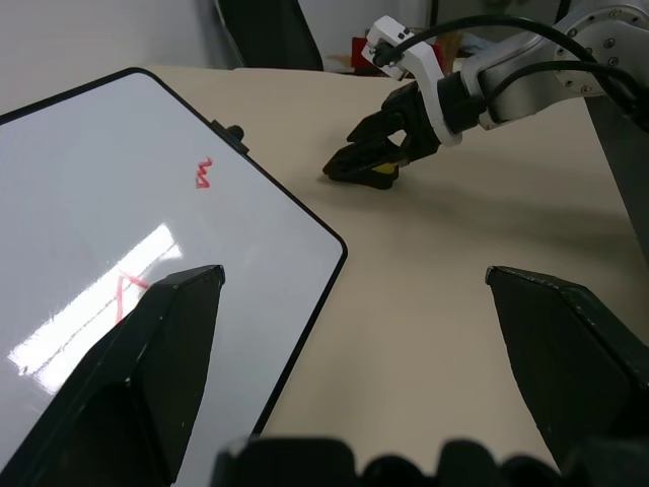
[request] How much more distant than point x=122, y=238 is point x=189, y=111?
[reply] 0.073 m
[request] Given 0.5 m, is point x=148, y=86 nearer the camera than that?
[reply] Yes
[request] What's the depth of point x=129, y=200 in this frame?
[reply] 0.217 m
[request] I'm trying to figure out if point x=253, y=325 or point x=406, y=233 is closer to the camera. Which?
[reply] Point x=253, y=325
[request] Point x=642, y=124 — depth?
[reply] 0.261 m
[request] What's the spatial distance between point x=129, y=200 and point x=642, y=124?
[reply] 0.324 m
